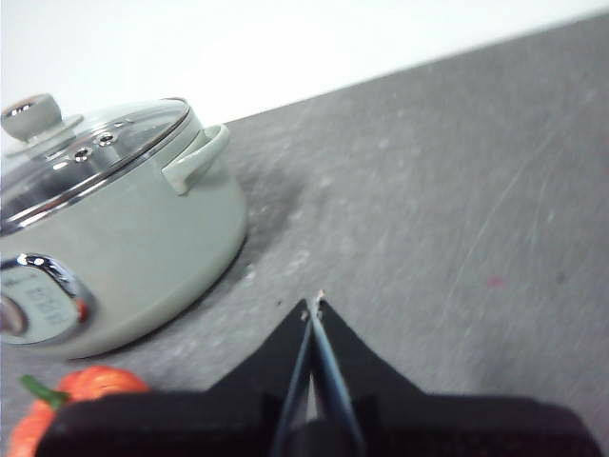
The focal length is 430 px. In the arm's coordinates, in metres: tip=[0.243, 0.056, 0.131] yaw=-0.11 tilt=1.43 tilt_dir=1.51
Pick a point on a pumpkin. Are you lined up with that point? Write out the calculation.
Pumpkin: at (107, 381)
Spot straight below the gripper: below the image
Offset right in the image: about -0.157 m
Offset up in the image: about 0.075 m
Image right, in the arm's axes = (cos(yaw), sin(yaw)) = (cos(-0.11), sin(-0.11)) = (0.994, -0.110)
Image up, in the arm's axes = (-sin(yaw), cos(yaw)) = (0.110, 0.994)
Move = offset right * image right + offset up * image up = -0.157 * (0.994, -0.110) + 0.075 * (0.110, 0.994) = (-0.148, 0.092) m
Goal = tip + move = (0.243, 0.056) + (-0.148, 0.092) = (0.095, 0.148) m
Length of the move = sqrt((-0.148)^2 + 0.092^2) = 0.174 m
Lined up (within 0.02 m)? 0.174 >= 0.02, so no
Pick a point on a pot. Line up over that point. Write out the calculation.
Pot: at (124, 248)
Spot straight below the gripper: below the image
Offset right in the image: about -0.153 m
Offset up in the image: about 0.156 m
Image right, in the arm's axes = (cos(yaw), sin(yaw)) = (cos(-0.11), sin(-0.11)) = (0.994, -0.110)
Image up, in the arm's axes = (-sin(yaw), cos(yaw)) = (0.110, 0.994)
Move = offset right * image right + offset up * image up = -0.153 * (0.994, -0.110) + 0.156 * (0.110, 0.994) = (-0.135, 0.172) m
Goal = tip + move = (0.243, 0.056) + (-0.135, 0.172) = (0.108, 0.228) m
Length of the move = sqrt((-0.135)^2 + 0.172^2) = 0.219 m
Lined up already (within 0.02 m)? 0.219 >= 0.02, so no
